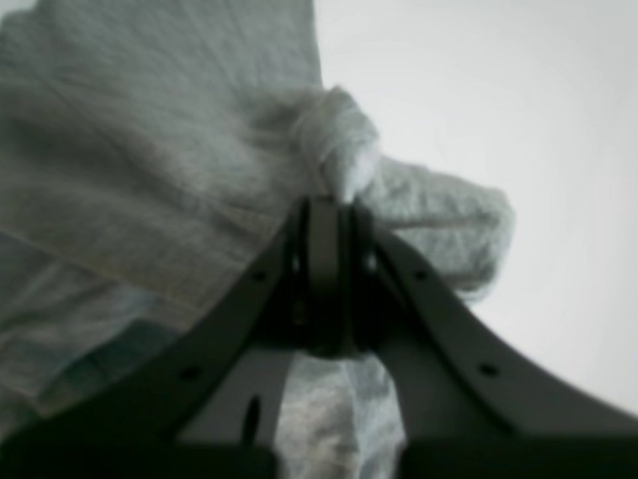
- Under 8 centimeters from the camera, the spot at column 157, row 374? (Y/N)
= Y.
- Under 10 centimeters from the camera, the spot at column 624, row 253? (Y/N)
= N.
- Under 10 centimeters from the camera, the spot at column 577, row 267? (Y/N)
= N.
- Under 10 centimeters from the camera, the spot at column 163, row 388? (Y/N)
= Y.
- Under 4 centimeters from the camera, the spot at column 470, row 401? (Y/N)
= N.
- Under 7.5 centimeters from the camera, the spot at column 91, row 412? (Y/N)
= Y.
